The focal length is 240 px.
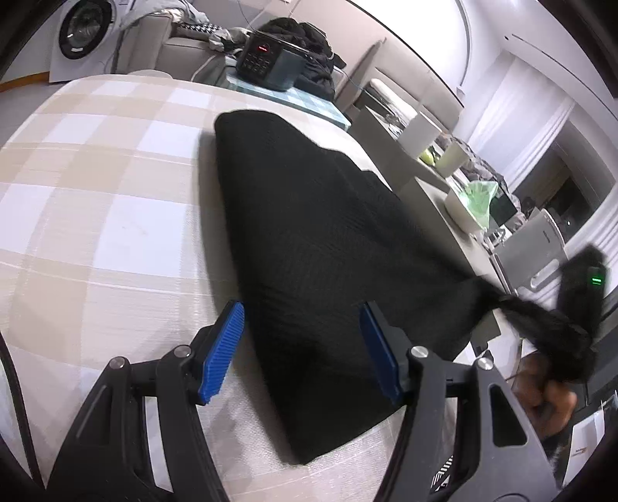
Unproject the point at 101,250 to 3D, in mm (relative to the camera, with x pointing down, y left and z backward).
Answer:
(5, 166, -145)

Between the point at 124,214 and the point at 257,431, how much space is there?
212mm

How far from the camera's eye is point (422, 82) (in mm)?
2552

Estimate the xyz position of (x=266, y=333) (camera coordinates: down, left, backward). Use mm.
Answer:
(56, 23, -144)

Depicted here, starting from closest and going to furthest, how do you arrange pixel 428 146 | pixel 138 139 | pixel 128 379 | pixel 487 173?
pixel 128 379 → pixel 138 139 → pixel 428 146 → pixel 487 173

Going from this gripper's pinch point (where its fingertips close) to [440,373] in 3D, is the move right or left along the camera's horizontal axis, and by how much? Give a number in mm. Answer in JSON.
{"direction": "right", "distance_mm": 45}

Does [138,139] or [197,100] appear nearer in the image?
[138,139]

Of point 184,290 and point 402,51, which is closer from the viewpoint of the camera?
point 184,290

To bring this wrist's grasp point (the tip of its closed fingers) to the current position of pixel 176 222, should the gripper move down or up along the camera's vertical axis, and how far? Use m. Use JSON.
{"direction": "up", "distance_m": 0.056}

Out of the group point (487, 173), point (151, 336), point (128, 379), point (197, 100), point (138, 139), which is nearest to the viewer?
point (128, 379)

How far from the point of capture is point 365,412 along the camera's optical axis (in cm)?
13.2

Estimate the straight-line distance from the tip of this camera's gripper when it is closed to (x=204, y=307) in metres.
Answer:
0.087

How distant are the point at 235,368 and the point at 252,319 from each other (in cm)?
4.1

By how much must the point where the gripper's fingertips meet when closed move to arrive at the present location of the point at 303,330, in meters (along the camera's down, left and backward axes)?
(0.021, -0.001, -0.019)

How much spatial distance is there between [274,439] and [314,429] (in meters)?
0.035

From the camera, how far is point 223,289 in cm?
18.9

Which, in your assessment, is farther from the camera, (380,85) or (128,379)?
(380,85)

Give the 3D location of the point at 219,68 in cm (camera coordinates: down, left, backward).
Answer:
(-115.0, 54.1, -116.6)

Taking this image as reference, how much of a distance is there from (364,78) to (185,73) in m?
2.276

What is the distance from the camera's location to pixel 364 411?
0.132 m

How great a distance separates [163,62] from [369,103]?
2.217 metres

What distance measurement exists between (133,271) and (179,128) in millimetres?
238

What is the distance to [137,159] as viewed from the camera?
0.713ft

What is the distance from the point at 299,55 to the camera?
816 mm

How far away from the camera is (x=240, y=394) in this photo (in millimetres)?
139

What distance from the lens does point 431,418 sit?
0.043 m

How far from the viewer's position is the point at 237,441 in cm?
11.5
